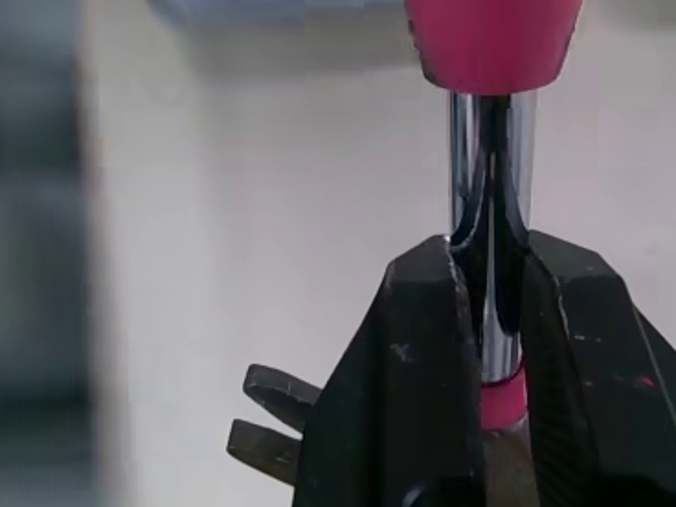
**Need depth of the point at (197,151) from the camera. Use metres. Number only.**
0.22

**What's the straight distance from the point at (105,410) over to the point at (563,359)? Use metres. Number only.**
0.20

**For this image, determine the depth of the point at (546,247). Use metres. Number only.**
0.09

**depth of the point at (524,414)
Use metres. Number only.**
0.10

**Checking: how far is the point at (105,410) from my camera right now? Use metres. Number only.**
0.24

